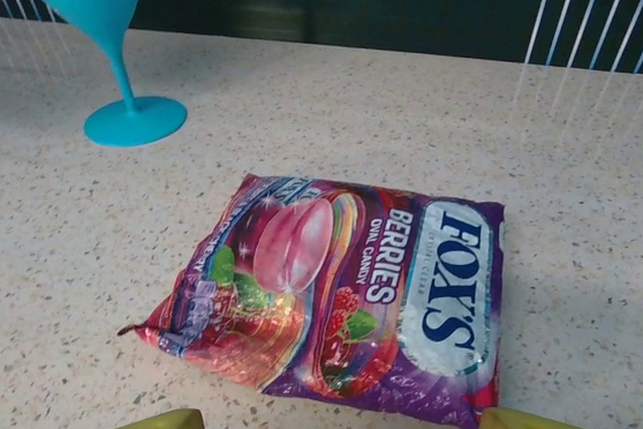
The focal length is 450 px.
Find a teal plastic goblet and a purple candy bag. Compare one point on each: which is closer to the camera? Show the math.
Teal plastic goblet: pixel (120, 65), depth ≈ 31.0 cm
Purple candy bag: pixel (333, 295), depth ≈ 18.6 cm
Depths: 18.6 < 31.0
Closer: purple candy bag
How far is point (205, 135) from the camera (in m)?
0.33
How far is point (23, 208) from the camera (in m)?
0.27
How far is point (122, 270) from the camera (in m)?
0.23
